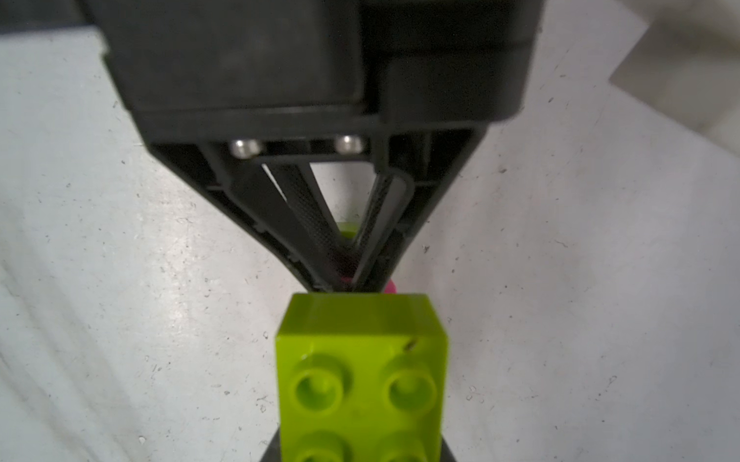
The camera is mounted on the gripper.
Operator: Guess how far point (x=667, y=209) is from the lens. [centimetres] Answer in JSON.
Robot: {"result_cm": 17.7}
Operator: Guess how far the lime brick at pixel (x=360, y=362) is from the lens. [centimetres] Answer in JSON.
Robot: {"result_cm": 6.2}
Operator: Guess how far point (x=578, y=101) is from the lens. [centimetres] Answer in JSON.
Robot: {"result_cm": 16.0}
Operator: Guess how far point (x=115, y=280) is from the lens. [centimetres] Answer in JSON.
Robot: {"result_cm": 14.5}
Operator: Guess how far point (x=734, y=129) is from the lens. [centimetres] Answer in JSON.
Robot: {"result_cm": 6.6}
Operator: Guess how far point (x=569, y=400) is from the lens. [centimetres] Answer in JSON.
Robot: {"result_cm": 19.2}
